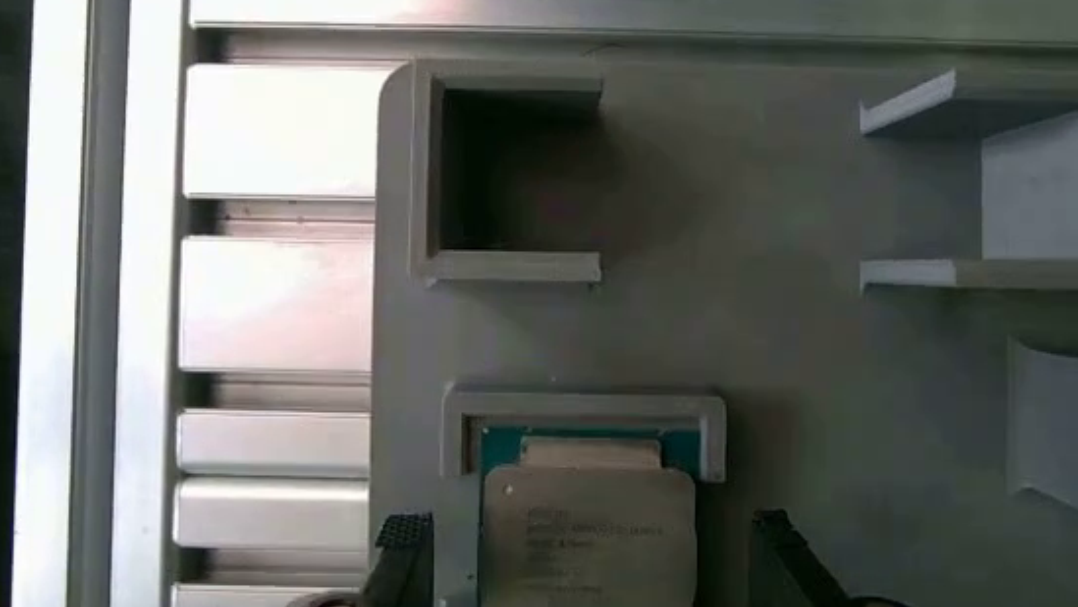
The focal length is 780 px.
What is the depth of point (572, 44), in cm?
18.2
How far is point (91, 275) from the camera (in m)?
0.181
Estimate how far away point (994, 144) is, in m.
0.168
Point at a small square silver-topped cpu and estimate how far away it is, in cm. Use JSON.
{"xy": [590, 547], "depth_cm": 15.4}
